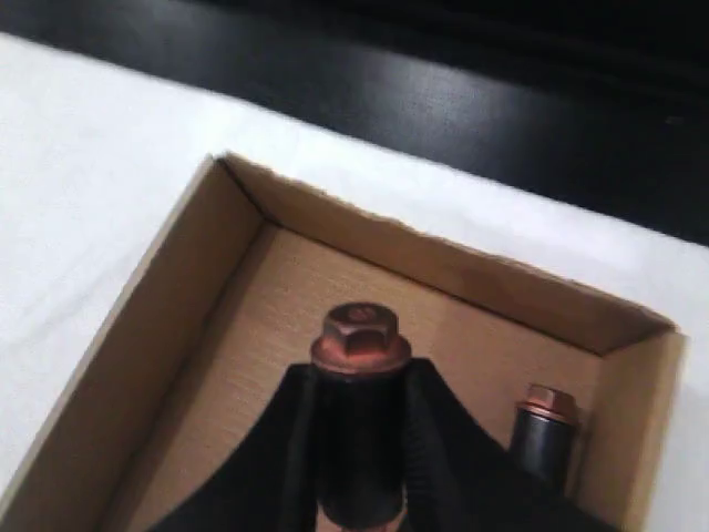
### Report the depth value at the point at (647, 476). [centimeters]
Looks like 14.2 cm.

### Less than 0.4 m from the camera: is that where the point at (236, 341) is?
Yes.

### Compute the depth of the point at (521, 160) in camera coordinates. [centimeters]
The point at (521, 160) sits about 23.1 cm away.

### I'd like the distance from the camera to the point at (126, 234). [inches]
About 9.2 in from the camera.

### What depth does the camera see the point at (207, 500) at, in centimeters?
Maybe 7.2 cm.

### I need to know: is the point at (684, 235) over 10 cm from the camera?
Yes.

